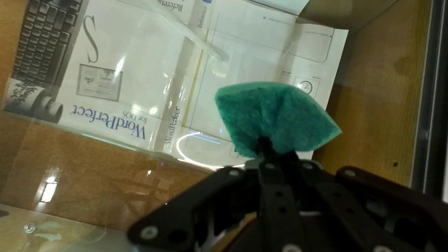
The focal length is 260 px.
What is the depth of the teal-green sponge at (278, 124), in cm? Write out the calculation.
Physical size ≈ 4.3 cm
Opposite edges: (274, 82), (282, 153)
Size in pixels = √((282 − 274)² + (153 − 82)²) = 71 px
Distance = focal length × physical size / size in pixels = 260 × 4.3 / 71 = 15.7 cm
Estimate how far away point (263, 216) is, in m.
0.09
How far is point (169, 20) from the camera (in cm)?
34.4
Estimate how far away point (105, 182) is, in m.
0.36
